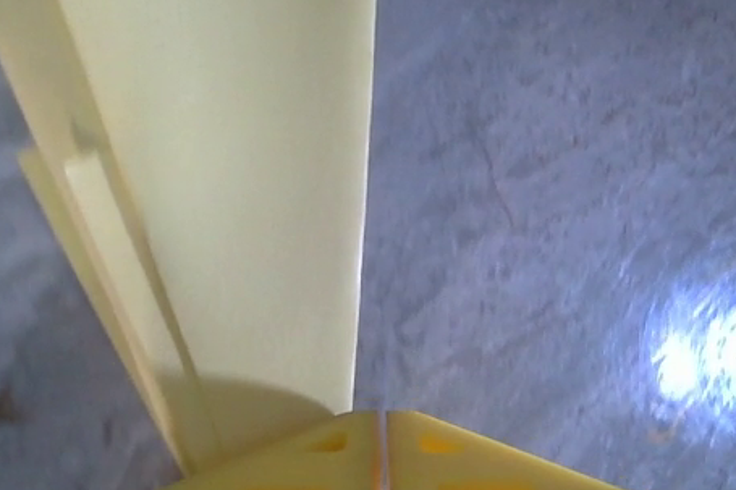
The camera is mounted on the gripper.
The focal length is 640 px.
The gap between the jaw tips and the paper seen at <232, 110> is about 5 centimeters.
